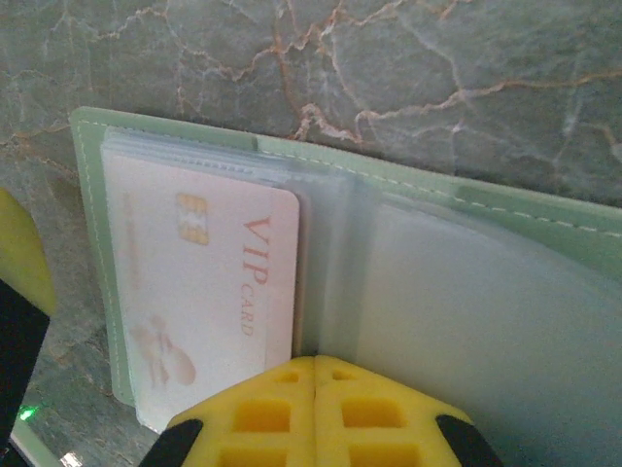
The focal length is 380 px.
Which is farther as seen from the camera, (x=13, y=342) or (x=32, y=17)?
(x=32, y=17)

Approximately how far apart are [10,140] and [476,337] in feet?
0.568

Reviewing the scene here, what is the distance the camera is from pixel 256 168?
8.3cm

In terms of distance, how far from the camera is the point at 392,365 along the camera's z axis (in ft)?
0.274

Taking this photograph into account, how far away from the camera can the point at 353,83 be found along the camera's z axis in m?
0.072

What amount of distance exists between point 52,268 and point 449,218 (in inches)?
6.26

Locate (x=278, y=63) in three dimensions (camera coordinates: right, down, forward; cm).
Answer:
(-0.8, -3.5, 7.9)

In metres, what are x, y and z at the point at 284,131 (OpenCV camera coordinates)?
(-0.007, -0.021, 0.082)

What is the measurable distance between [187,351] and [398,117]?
8.7 cm

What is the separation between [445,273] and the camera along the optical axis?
0.072 metres

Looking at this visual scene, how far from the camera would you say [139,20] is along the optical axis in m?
0.095

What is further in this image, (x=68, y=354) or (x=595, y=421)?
(x=68, y=354)

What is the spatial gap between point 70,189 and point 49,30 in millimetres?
50

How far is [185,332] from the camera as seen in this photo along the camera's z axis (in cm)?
10.7

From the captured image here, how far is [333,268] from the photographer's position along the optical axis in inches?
3.30

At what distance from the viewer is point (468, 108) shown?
63mm

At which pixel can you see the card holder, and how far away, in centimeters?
(525, 209), 6.3 centimeters

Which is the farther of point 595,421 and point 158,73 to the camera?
point 158,73

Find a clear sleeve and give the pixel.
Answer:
(466, 302)
